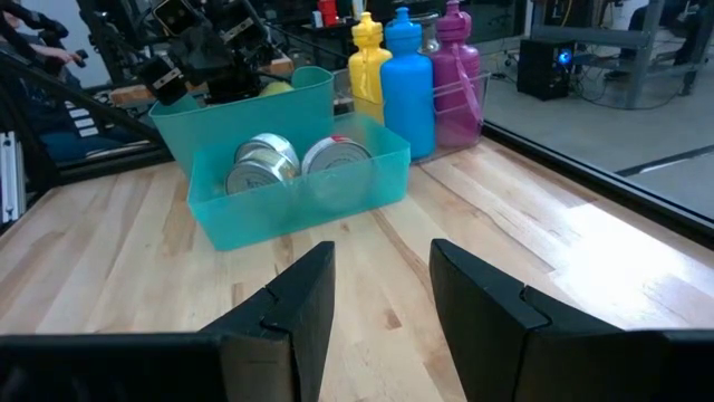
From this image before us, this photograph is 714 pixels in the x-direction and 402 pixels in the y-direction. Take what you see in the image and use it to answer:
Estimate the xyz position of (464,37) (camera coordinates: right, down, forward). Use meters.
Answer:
(0.150, -0.220, 0.489)

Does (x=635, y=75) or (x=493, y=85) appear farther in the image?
(x=493, y=85)

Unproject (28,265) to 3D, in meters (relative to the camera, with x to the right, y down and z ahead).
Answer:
(-0.393, 0.079, 0.432)

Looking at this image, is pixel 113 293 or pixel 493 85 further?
pixel 493 85

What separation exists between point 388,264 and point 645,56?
10.717 feet

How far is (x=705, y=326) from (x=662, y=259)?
0.072 metres

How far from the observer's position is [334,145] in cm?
41.7

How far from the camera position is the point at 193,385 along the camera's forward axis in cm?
3.6

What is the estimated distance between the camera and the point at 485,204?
415 millimetres

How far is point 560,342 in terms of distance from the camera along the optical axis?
0.050 m

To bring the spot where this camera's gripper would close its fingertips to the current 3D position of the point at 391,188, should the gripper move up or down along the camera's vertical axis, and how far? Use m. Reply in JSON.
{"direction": "up", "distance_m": 0.032}

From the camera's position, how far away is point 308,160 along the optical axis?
16.87 inches

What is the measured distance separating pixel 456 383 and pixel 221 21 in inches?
20.23

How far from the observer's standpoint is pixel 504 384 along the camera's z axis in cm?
6.5

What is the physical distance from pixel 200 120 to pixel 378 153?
0.821 feet

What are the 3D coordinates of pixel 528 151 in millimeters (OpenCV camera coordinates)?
(243, -68, 504)

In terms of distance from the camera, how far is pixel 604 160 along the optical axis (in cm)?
213.1

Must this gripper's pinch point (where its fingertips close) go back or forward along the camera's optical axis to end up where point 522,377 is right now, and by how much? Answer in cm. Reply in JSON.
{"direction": "back", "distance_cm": 5.0}

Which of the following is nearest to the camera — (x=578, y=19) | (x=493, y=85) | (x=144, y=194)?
(x=144, y=194)

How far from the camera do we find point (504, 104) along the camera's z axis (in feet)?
10.776

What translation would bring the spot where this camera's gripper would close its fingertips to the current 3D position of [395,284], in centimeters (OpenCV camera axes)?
(2.6, 5.7, 21.4)

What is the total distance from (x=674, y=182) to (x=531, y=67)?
1.838 m

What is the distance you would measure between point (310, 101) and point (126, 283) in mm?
331

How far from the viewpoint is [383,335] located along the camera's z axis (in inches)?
10.92

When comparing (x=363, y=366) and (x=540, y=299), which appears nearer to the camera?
(x=540, y=299)

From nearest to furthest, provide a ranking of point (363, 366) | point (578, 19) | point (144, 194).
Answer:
point (363, 366) < point (144, 194) < point (578, 19)

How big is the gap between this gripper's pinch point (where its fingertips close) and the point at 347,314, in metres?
0.207
